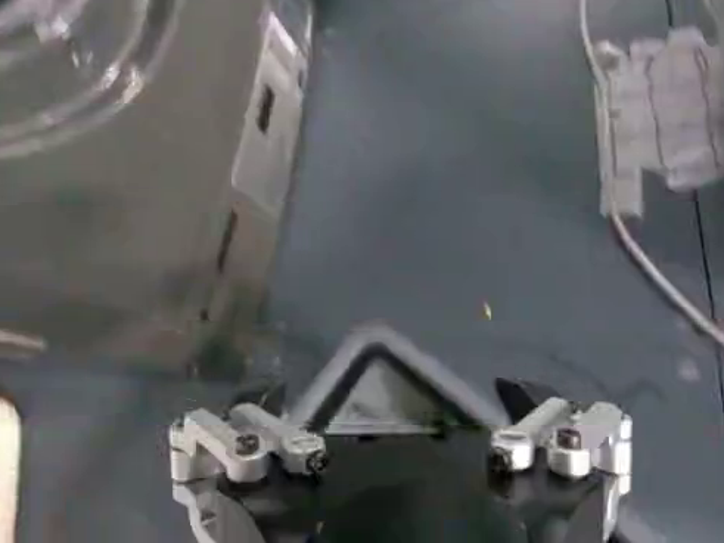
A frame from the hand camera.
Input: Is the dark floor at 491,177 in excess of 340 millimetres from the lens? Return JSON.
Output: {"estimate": true}
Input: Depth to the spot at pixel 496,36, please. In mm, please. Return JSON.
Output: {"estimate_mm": 725}
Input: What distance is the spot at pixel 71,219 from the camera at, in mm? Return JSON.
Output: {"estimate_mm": 443}
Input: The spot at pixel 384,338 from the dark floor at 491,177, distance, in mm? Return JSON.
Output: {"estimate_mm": 376}
